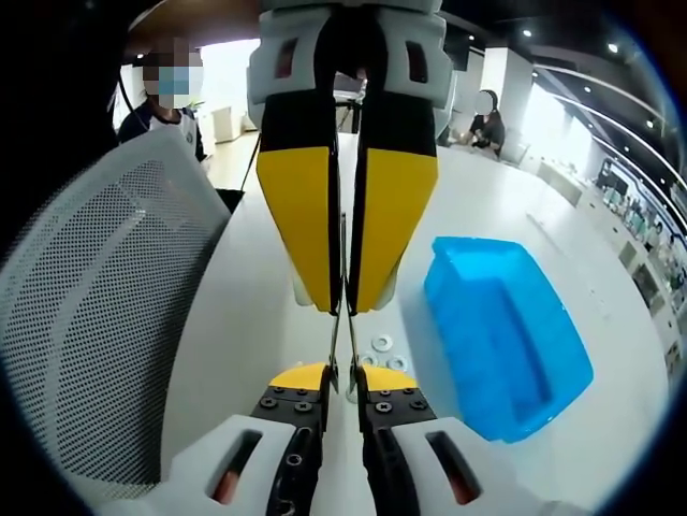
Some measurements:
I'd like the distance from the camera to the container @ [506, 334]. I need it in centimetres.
16.9

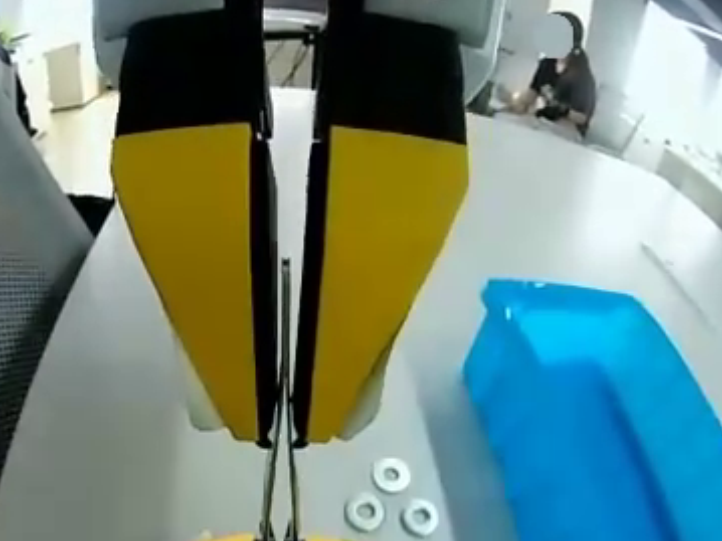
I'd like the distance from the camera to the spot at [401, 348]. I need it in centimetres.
22.2

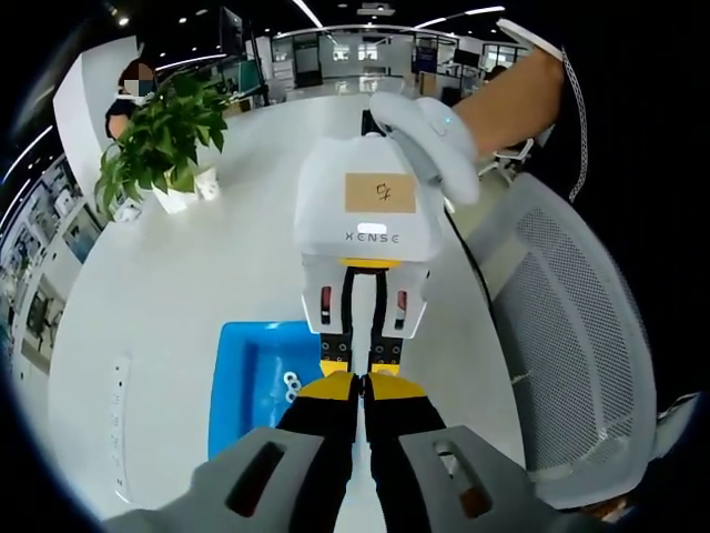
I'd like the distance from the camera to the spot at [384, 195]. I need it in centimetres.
8.2

